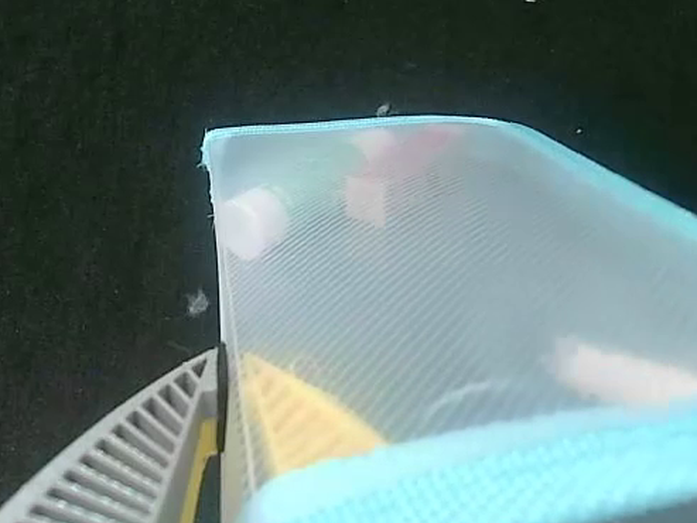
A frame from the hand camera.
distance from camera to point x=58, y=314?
approx. 238 mm

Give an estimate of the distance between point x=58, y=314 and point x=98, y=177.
approx. 55 mm

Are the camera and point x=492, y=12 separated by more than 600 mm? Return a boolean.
false

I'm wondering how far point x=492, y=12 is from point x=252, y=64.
approx. 97 mm

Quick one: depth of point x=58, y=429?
approx. 238 mm

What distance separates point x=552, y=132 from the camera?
approx. 261 mm

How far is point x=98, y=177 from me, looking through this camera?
approx. 241 mm

